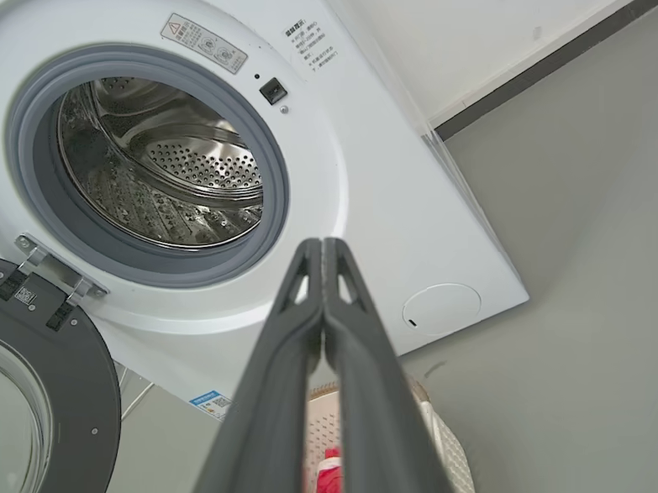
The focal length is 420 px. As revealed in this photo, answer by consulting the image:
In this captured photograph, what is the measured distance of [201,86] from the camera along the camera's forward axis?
427 mm

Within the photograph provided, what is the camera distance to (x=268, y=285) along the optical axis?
60.4 cm

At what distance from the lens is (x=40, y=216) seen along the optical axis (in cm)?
53.6

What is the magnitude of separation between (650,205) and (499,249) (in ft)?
0.879

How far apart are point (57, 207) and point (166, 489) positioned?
2.229 feet

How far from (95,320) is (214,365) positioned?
0.661 ft

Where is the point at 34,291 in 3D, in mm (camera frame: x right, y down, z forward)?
(-400, 61, 544)

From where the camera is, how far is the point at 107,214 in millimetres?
617

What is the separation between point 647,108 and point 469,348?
0.538 metres

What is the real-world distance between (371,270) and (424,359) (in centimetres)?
22.5

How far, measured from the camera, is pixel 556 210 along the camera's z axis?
725 mm

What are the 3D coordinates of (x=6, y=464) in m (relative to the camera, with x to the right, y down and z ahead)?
(-0.396, 0.269, 0.492)

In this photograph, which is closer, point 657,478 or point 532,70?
point 657,478

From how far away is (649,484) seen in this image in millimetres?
430

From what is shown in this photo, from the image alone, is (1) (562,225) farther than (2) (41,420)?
Yes

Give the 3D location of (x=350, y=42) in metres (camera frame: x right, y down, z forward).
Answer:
(0.020, -0.194, 0.386)

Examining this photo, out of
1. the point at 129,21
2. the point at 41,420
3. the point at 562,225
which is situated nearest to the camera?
the point at 129,21

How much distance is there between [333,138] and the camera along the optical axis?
1.503 ft

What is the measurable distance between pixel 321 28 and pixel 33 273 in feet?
1.618

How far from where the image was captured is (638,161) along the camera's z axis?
678mm

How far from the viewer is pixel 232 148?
0.866 metres

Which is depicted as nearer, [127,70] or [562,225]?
[127,70]

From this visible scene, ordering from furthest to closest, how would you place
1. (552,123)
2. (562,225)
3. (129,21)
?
(552,123), (562,225), (129,21)
